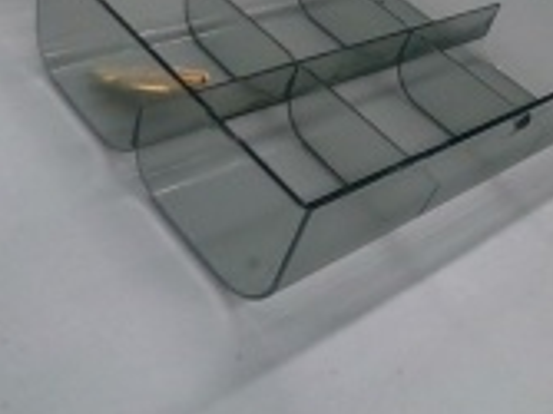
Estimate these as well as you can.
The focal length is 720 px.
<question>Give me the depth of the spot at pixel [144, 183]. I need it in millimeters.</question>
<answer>Roughly 210 millimeters.</answer>
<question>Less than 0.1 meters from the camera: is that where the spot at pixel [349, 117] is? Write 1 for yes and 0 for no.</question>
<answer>0</answer>
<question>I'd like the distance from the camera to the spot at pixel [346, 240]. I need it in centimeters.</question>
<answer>Roughly 19.0 centimeters.</answer>
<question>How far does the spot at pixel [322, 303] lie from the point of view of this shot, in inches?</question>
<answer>Roughly 7.9 inches.</answer>
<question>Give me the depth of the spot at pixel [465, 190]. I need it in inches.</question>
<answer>Roughly 9.3 inches.</answer>
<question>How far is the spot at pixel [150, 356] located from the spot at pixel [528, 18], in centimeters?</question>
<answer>Roughly 21.3 centimeters.</answer>
